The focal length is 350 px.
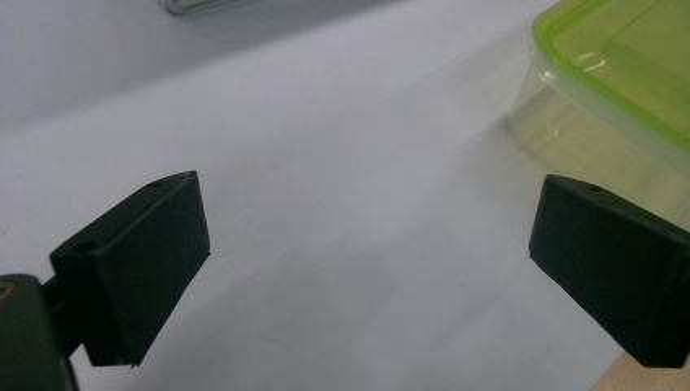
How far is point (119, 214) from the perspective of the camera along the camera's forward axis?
69mm

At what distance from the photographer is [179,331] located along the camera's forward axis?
0.12 meters

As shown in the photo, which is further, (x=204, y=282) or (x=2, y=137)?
(x=2, y=137)

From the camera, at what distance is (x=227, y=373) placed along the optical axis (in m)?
0.11

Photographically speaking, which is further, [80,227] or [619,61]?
[619,61]

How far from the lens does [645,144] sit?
13.1 cm

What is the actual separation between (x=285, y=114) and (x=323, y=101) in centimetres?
2.0

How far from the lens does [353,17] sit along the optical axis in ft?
0.69

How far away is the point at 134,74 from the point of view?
0.17m

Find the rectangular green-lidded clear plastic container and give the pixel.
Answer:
(619, 83)

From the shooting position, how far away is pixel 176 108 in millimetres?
162

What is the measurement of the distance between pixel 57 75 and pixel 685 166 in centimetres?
26.3

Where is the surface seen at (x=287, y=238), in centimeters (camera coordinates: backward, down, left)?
(-13.6, 1.6, 2.2)

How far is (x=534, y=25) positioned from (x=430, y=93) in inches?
2.11

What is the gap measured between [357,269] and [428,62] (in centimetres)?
12.7

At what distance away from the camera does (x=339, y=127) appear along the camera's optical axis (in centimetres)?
16.6

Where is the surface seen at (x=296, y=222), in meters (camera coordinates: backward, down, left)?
(-0.139, 0.010, 0.019)

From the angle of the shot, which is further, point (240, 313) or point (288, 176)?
point (288, 176)
